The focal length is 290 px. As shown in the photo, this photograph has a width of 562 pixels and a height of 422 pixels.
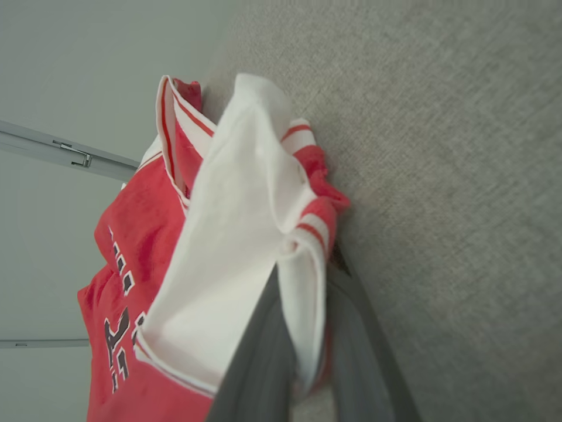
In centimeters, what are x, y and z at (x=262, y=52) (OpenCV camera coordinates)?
(-1.1, -9.6, 17.5)

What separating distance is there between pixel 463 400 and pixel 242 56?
0.216 metres

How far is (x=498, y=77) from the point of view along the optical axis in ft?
0.221

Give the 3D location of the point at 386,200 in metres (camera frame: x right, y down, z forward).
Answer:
(0.032, -0.003, 0.086)

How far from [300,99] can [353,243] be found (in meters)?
0.073

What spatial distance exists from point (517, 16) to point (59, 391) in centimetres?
149.0

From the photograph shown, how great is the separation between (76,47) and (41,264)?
646mm

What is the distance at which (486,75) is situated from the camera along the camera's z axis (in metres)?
0.070

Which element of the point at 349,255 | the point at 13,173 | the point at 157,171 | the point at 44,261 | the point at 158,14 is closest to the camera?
the point at 349,255

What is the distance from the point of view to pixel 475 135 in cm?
7.0

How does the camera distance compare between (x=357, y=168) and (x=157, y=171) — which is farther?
(x=157, y=171)

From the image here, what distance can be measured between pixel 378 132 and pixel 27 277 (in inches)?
44.44

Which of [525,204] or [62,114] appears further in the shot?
[62,114]

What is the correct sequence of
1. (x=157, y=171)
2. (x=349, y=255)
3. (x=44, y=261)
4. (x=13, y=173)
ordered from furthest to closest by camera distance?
1. (x=44, y=261)
2. (x=13, y=173)
3. (x=157, y=171)
4. (x=349, y=255)

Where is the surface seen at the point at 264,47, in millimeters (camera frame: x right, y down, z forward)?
(-10, -99, 175)

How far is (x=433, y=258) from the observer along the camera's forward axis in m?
0.073

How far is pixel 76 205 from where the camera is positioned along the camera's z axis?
0.744m

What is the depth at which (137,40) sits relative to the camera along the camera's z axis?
52.5cm

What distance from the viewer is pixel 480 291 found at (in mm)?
64

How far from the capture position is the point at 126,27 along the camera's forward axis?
506 millimetres

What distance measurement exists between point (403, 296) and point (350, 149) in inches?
2.03

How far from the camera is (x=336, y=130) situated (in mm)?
107

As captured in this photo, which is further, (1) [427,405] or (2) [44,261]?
(2) [44,261]
